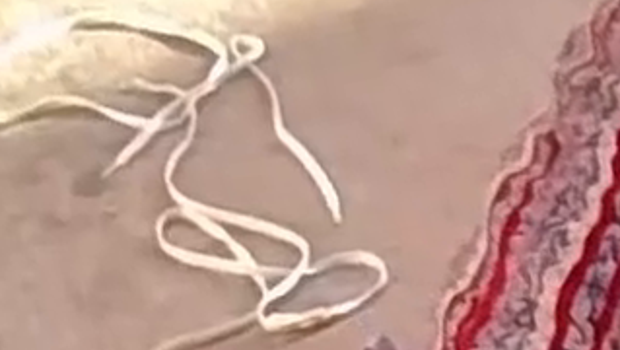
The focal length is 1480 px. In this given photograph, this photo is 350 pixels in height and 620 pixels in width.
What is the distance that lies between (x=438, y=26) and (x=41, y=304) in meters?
0.519

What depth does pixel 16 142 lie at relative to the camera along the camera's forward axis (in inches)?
50.02

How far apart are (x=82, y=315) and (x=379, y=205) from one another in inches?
9.88

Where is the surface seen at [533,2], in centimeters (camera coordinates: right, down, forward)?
(20.8, -16.1, 143.7)

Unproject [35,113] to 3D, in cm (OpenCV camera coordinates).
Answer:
(-24.2, -5.5, 130.0)

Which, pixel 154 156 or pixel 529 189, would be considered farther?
pixel 154 156

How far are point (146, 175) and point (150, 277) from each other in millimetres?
132

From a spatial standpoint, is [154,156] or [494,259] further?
[154,156]

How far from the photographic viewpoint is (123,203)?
1.182m

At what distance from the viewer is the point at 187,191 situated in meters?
1.177

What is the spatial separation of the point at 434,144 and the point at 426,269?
161 millimetres

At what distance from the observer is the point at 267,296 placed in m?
1.055

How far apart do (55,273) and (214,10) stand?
438mm

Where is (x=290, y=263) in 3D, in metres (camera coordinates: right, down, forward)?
(-0.014, 0.065, 1.096)

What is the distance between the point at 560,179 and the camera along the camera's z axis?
27.4cm

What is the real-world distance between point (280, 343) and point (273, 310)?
26 mm

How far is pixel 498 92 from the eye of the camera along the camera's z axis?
127.5 cm

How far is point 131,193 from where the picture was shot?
1.192 m

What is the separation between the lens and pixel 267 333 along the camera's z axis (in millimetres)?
1032

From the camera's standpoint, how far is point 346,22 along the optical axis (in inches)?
57.19

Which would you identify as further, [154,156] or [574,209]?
[154,156]
